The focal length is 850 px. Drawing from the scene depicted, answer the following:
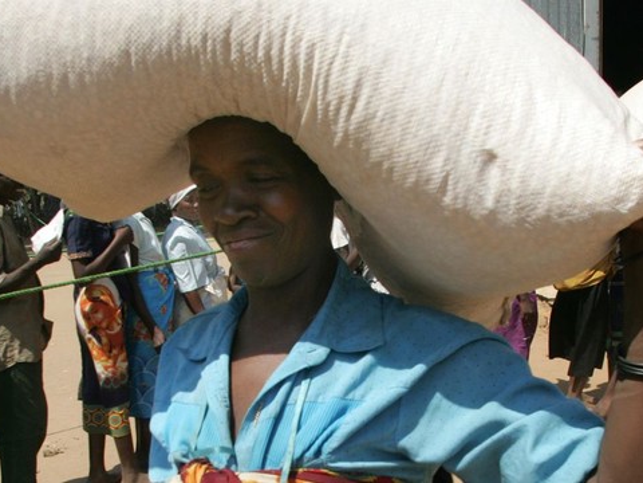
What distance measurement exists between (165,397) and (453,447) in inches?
21.4

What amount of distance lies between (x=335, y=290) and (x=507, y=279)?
0.94 ft

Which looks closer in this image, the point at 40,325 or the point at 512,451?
the point at 512,451

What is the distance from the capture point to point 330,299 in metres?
1.35

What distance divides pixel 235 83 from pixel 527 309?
394cm

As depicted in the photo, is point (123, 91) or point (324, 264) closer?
point (123, 91)

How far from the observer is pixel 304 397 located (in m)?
1.25

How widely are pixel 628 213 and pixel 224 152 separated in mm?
624

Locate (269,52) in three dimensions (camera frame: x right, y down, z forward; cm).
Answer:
(-7, -25, 112)

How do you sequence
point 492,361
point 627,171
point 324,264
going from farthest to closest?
point 324,264, point 492,361, point 627,171

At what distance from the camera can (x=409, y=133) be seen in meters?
1.07

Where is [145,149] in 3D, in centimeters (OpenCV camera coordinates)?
(-28, -15, 138)

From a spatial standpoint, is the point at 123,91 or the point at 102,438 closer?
the point at 123,91

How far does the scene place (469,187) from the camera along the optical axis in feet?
3.49

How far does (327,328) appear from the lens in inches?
51.3

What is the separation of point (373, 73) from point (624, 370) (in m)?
0.50

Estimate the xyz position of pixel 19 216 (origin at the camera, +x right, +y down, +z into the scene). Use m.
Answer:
(-9.21, -0.76, 26.46)

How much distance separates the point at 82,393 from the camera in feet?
14.8

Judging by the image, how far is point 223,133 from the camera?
1.34 meters

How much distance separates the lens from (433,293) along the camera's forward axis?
4.44 ft

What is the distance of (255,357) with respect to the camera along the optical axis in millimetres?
1409

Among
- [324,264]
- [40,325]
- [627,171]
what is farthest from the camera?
[40,325]

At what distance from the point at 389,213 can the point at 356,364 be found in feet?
0.75
